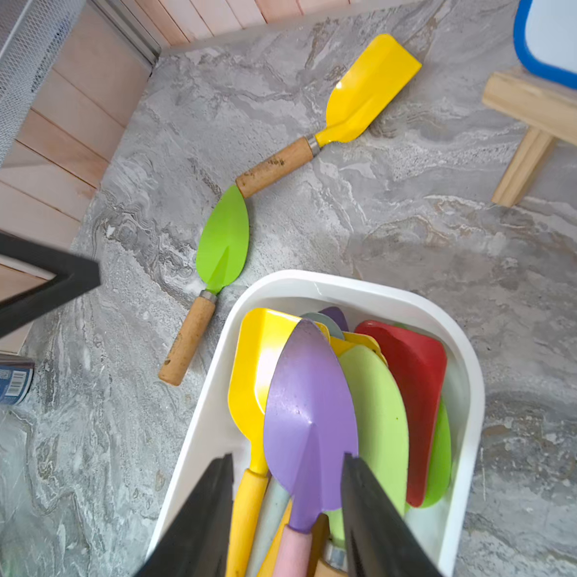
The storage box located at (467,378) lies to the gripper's right.
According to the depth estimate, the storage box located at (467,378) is fifteen centimetres from the camera.
